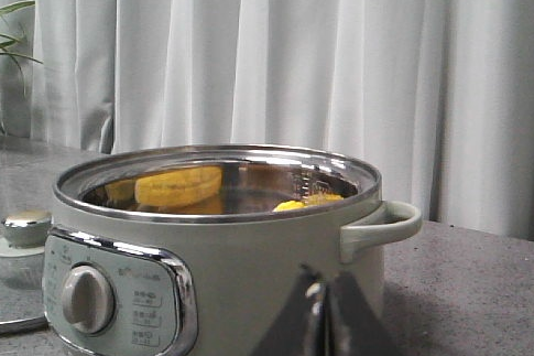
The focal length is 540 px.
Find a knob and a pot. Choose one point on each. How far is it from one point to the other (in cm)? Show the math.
Knob: pixel (87, 292), depth ≈ 30.2 cm
Pot: pixel (175, 254), depth ≈ 29.2 cm
Difference across the image ≈ 5.6 cm
Depth difference = 30.2 - 29.2 = 1.0 cm
Distance = sqrt(difference across the image^2 + depth difference^2) = sqrt(5.6^2 + 1.0^2) = 5.7 cm
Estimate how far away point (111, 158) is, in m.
0.429
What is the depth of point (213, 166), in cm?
50.3
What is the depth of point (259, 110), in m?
0.900
